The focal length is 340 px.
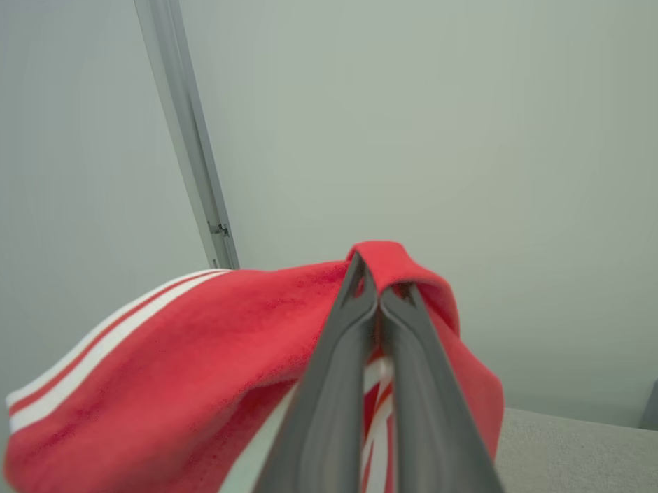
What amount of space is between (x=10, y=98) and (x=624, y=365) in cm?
120.9

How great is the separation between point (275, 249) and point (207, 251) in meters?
0.164

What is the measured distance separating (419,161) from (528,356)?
470mm

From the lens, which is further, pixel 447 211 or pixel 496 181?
pixel 447 211

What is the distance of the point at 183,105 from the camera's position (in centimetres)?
68.0

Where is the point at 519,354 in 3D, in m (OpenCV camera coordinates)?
(0.405, 0.230, 0.688)

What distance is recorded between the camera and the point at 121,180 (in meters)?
0.645

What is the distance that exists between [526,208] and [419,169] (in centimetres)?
20.2

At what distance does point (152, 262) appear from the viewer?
69.6 cm

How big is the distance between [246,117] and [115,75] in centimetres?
23.7

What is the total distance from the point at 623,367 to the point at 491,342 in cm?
25.0

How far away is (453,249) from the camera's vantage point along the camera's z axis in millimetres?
660

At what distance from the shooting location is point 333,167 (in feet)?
2.289

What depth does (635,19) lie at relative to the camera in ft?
1.331

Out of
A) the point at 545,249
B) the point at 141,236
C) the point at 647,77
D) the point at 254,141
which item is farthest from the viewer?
the point at 254,141

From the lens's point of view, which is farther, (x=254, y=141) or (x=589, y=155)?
(x=254, y=141)

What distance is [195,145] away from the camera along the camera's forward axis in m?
0.719

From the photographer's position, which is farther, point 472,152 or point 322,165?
point 322,165

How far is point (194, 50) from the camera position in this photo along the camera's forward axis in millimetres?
714

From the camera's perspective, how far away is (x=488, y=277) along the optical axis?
0.650 metres

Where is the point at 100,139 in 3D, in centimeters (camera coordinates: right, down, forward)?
(-39.7, -18.8, 62.7)

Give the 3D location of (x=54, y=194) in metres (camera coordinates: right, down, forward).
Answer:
(-0.483, -0.093, 0.642)

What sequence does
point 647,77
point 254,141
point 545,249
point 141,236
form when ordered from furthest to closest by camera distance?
point 254,141 > point 141,236 > point 545,249 > point 647,77
